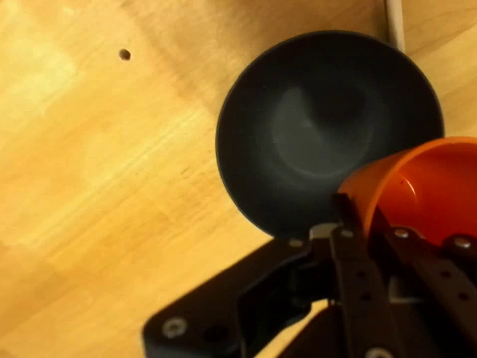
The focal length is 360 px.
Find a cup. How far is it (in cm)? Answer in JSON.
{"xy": [470, 194], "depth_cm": 18.8}
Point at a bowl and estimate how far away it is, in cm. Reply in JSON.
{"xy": [311, 134], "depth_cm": 33.3}
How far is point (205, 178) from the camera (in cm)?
35.8
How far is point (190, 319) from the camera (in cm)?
8.7
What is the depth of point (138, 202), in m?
0.370
